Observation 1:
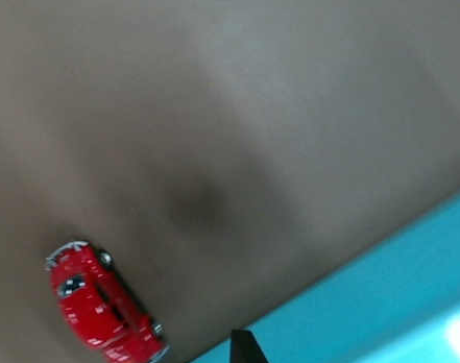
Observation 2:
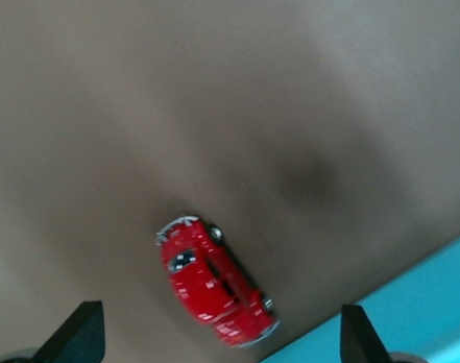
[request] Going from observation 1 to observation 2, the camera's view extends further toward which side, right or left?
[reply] left
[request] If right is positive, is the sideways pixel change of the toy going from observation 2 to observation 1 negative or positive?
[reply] negative
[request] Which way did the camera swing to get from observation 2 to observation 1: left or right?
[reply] right
